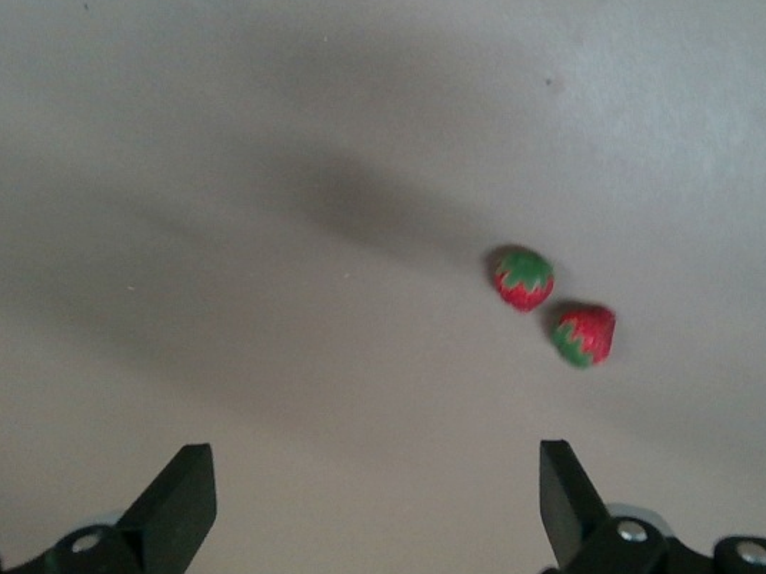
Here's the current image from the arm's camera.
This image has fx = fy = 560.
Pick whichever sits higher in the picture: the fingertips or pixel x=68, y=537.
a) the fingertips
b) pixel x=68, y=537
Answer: a
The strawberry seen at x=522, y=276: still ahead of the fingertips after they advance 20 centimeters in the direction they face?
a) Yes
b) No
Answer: b
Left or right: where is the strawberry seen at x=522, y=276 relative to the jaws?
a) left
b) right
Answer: b
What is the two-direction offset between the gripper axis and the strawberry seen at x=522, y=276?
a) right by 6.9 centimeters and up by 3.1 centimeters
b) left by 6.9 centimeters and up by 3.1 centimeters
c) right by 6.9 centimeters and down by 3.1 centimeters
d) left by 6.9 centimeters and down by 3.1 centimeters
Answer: a
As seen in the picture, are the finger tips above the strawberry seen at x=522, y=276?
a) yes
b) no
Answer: b
